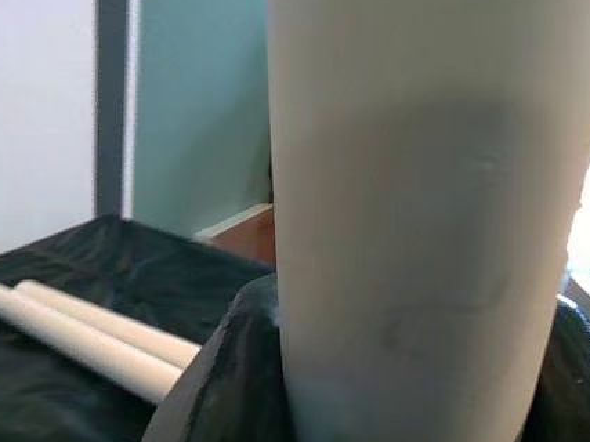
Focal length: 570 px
What is the Euclidean distance between the surface at (272, 390) and the leg @ (433, 272) (mm)? Return JSON.
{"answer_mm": 24}
Length of the straight line joining the surface at (71, 218) and the surface at (343, 381) (mm)? Return JSON.
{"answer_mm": 832}
I'd like to know the distance between the surface at (259, 386) and the surface at (101, 332). Use mm. Return JSON.
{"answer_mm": 461}
What is the direct line distance between the surface at (170, 405) and the surface at (398, 329) (mm)? Return JSON.
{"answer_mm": 30}
Tell me the distance between the camera and the leg @ (433, 272). Use mm. Return JSON.
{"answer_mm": 52}
Which of the surface at (170, 405) or the surface at (71, 218) is the shorter distance from the camera? Return JSON.
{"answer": "surface at (170, 405)"}
